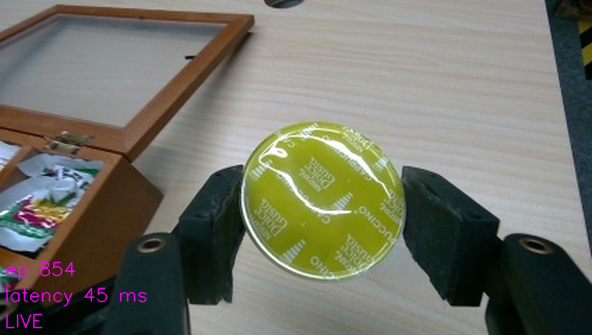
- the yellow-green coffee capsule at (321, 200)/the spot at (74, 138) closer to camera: the yellow-green coffee capsule at (321, 200)
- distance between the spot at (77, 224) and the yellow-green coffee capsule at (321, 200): 138 mm
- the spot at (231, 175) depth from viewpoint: 91 mm
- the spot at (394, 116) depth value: 228 mm
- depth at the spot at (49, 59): 324 mm
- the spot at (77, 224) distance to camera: 153 mm
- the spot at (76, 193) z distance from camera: 172 mm
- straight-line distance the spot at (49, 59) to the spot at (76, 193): 244 mm
